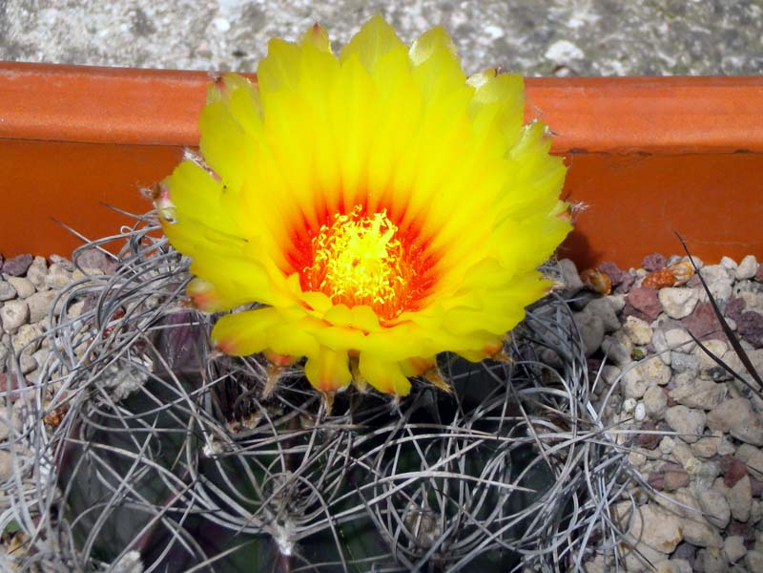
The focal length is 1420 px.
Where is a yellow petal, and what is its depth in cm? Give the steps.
Pixel: (372, 43)
Edge pixels: (340, 60), (394, 30)
Apparent size = sqrt((394 - 340)^2 + (60 - 30)^2) = 62 px
Physical size ≈ 1.1 cm
Distance from the camera = focal length * physical size / apparent size = 1420 * 1.1 / 62 = 25.2 cm
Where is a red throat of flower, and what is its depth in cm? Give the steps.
Pixel: (367, 265)
Edge pixels: (312, 243), (428, 288)
Apparent size = sqrt((428 - 312)^2 + (288 - 243)^2) = 124 px
Physical size ≈ 2.3 cm
Distance from the camera = focal length * physical size / apparent size = 1420 * 2.3 / 124 = 26.3 cm
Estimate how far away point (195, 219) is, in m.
0.23
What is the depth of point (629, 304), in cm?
36.9
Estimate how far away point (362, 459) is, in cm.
25.9
